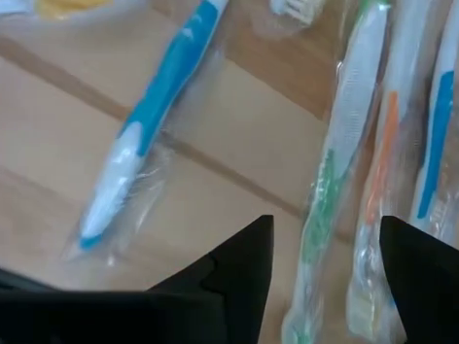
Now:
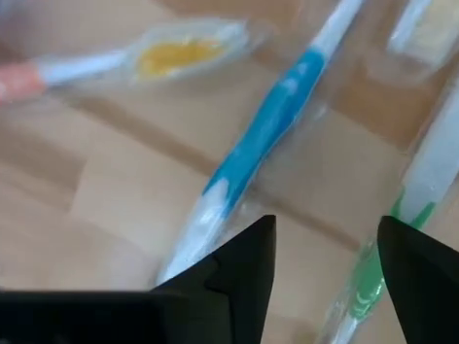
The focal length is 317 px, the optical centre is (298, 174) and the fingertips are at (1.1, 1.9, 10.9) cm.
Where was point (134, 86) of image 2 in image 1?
[37, 26]
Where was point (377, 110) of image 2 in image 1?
[266, 60]
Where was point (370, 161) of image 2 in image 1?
[265, 108]
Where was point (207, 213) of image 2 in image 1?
[124, 154]
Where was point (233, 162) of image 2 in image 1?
[145, 107]
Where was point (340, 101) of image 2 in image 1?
[233, 50]
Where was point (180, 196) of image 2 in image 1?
[97, 140]
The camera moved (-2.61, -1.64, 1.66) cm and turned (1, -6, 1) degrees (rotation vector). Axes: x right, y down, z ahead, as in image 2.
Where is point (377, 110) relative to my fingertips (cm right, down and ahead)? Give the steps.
Match in image 1: (266, 60)
Lens distortion: small
With the camera's turn undone = (266, 60) rotated by (-1, 6, -1) degrees = (297, 67)
Parallax in x = 297 - 377 = -80 px
Pixels from centre = 297 - 298 = -1 px
Depth = (focal length · move right - pixels from centre · move ahead) / parallax = (317 · (-2.61) - (-1) · 1.66) / (-80) = (-827.37 - (-1.66)) / (-80) = -825.71 / (-80) = 10.3 cm
Right of the camera = (x - centre x) · depth / focal length = (377 - 298) · 10.3 / 317 = 2.6 cm
Down from the camera = (y - centre y) · depth / focal length = (110 - 174) · 10.3 / 317 = -2.1 cm
From the fingertips = (right, down, depth) - fingertips = (2.6, -2.1, 10.3) - (1.1, 1.9, 10.9) = (1.5, -4.0, -0.6) cm
If I closed now, would that point be between the fingertips? no
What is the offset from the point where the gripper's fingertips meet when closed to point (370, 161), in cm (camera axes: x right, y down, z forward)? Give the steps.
Match in image 1: (265, 108)
Lens distortion: small
With the camera's turn undone = (265, 108) rotated by (-1, 6, -1) degrees = (297, 114)
Parallax in x = 297 - 370 = -73 px
Pixels from centre = 297 - 298 = -1 px
Depth = (focal length · move right - pixels from centre · move ahead) / parallax = (317 · (-2.61) - (-1) · 1.66) / (-73) = (-827.37 - (-1.66)) / (-73) = -825.71 / (-73) = 11.3 cm
Right of the camera = (x - centre x) · depth / focal length = (370 - 298) · 11.3 / 317 = 2.6 cm
Down from the camera = (y - centre y) · depth / focal length = (161 - 174) · 11.3 / 317 = -0.5 cm
From the fingertips = (right, down, depth) - fingertips = (2.6, -0.5, 11.3) - (1.1, 1.9, 10.9) = (1.5, -2.4, 0.4) cm
If I closed now, would that point be between the fingertips? no
